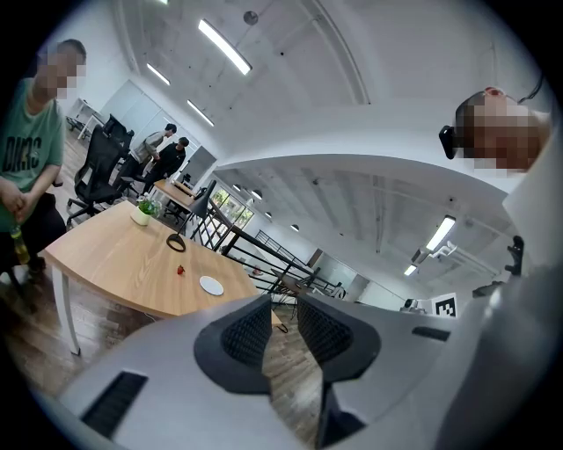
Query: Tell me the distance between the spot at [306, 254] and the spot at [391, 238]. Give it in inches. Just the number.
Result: 153.9
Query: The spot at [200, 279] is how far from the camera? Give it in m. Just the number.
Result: 0.637
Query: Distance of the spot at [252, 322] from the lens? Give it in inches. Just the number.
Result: 3.0
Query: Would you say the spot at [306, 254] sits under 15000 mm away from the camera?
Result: Yes.
